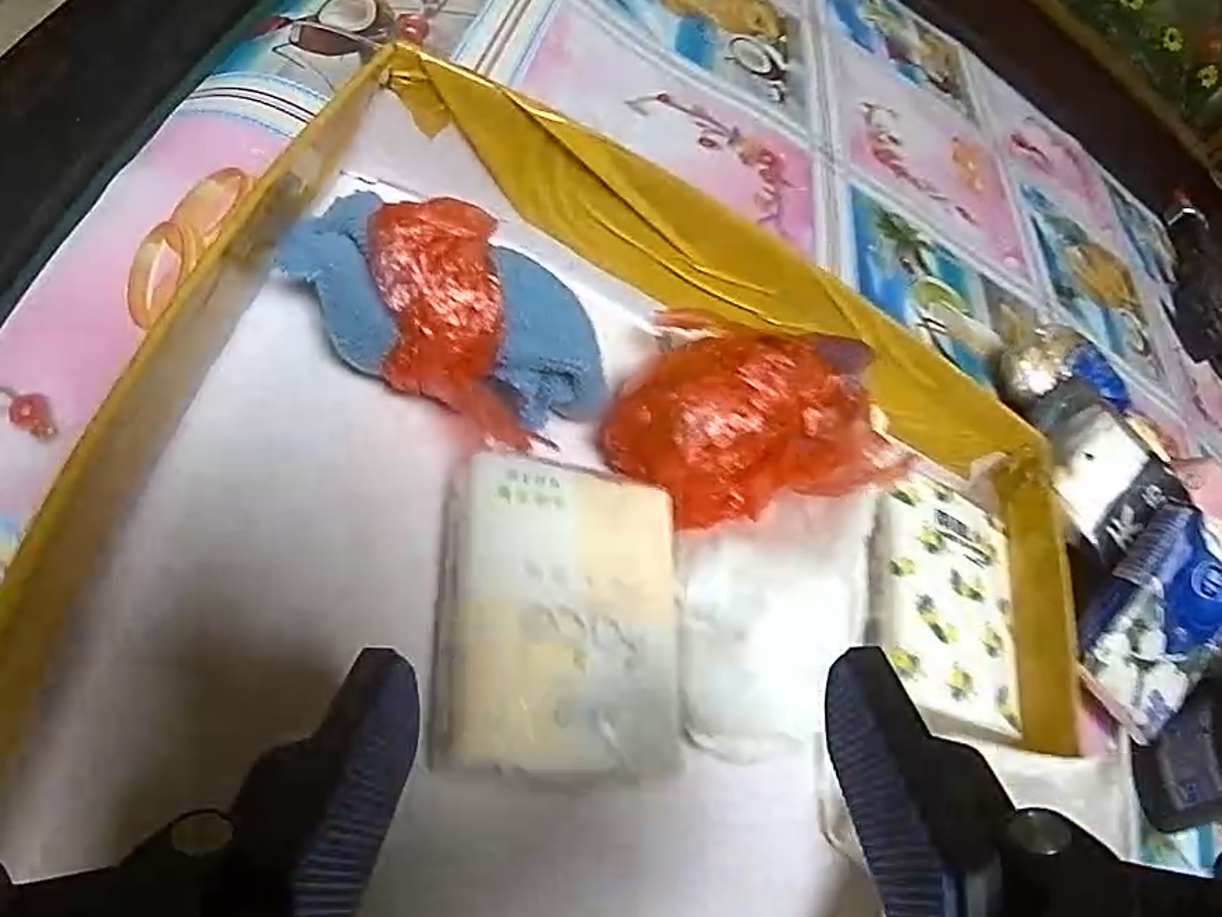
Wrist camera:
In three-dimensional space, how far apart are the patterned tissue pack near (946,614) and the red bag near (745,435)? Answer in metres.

around 0.078 m

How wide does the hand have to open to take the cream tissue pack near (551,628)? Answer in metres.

around 0.050 m

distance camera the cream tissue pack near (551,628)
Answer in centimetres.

around 16.3 cm

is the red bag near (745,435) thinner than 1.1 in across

no

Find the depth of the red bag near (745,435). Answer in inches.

around 7.5 in

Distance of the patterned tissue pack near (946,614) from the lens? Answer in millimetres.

around 213 mm

